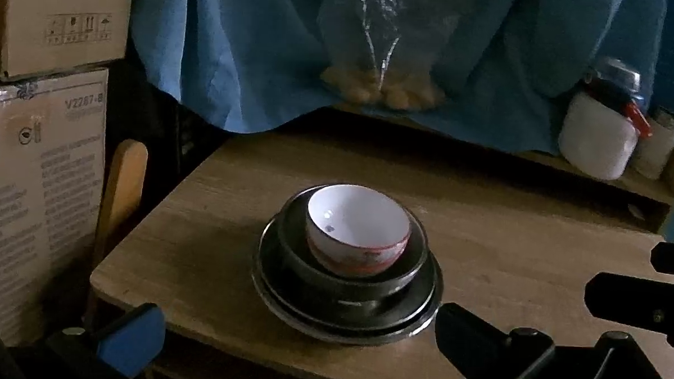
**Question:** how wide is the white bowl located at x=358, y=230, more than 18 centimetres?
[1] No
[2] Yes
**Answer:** [1]

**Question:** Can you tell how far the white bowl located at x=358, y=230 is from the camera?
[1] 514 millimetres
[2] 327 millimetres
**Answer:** [2]

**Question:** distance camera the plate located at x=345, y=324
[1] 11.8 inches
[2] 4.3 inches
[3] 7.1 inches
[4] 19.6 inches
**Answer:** [1]

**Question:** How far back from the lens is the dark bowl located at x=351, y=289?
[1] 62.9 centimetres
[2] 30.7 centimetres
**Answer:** [2]

